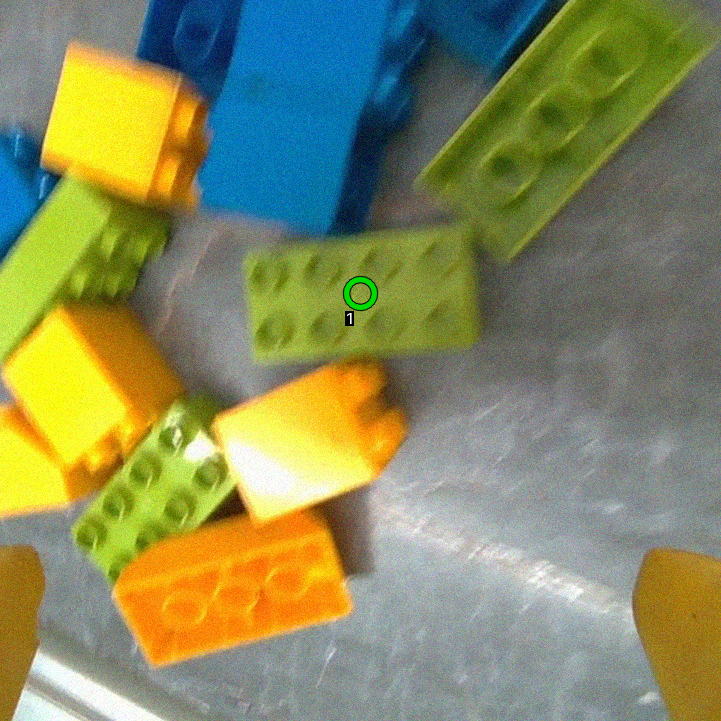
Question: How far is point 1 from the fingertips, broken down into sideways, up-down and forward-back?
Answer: 0.5 cm to the right, 1.8 cm up and 8.1 cm forward

